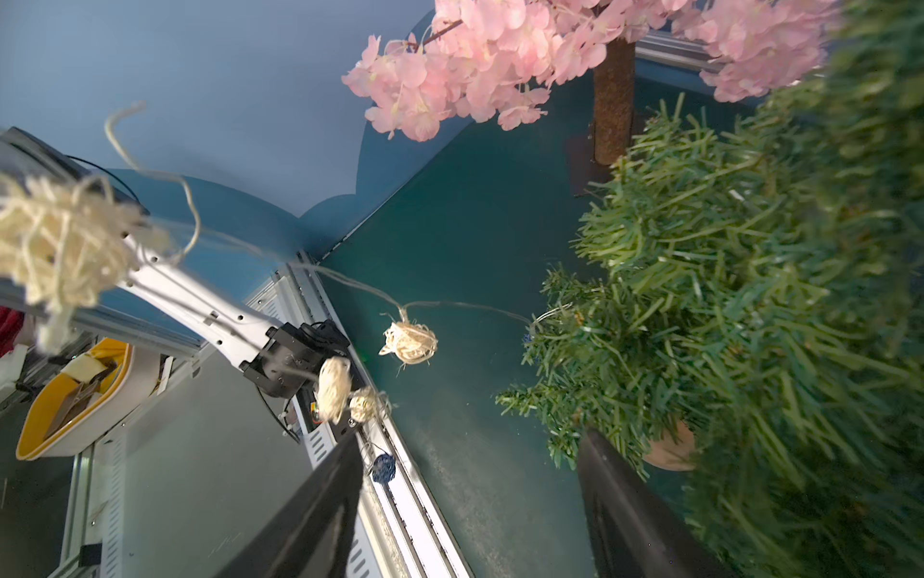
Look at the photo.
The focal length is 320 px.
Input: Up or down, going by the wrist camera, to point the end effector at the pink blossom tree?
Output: up
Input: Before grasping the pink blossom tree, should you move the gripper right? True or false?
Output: true
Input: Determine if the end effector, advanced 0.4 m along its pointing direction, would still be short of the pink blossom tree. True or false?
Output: false
